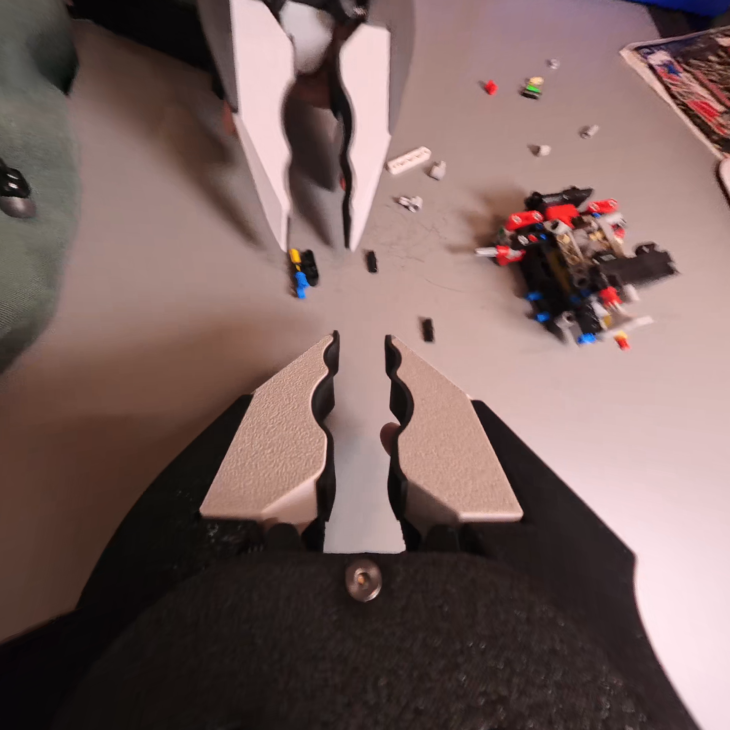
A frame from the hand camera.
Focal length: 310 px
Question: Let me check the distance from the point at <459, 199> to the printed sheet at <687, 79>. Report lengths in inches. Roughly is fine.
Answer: 13 inches

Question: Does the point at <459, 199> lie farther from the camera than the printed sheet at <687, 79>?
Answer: No

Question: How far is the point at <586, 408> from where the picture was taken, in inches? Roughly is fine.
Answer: 8 inches

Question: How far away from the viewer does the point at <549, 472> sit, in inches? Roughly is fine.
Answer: 3 inches

